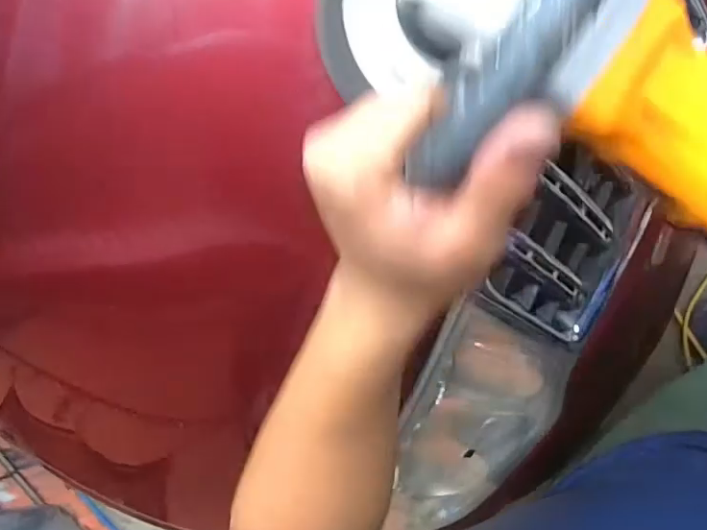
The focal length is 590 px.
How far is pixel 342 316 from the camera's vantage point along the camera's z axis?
0.968 feet

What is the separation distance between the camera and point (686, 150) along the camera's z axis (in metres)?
0.245

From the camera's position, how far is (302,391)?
32.4 cm

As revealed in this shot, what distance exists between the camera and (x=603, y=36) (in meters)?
0.228

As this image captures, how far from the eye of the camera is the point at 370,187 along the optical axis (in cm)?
22.3

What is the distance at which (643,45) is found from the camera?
0.752 feet
